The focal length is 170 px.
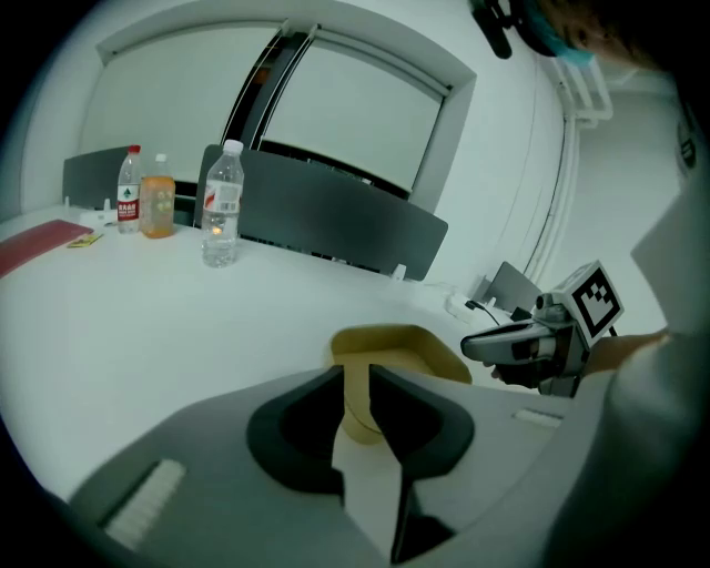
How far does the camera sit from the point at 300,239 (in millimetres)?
467

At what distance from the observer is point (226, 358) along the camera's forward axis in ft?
0.448

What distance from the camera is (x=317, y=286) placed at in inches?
13.46

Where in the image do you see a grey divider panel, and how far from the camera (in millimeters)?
(332, 227), 469 millimeters

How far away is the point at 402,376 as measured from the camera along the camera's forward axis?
8.9 centimetres

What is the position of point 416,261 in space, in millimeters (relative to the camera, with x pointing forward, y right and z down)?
(567, 219, -77)

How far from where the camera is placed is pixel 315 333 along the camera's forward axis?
220 millimetres

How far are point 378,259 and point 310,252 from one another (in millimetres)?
220

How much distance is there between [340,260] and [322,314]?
30.0 centimetres

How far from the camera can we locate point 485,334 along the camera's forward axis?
0.172 metres

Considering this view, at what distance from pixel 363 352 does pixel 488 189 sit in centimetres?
88.8

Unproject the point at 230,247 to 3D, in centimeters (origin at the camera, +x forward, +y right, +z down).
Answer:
(27.3, -23.6, -6.7)

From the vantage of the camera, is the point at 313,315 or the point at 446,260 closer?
the point at 313,315

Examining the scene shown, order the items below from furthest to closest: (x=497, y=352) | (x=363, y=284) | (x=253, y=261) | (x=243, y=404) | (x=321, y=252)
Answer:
1. (x=321, y=252)
2. (x=363, y=284)
3. (x=253, y=261)
4. (x=497, y=352)
5. (x=243, y=404)

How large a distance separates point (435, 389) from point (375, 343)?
0.152m

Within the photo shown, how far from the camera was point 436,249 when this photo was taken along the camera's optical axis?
1.826 feet

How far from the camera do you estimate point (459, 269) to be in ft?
2.440

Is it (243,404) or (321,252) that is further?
(321,252)
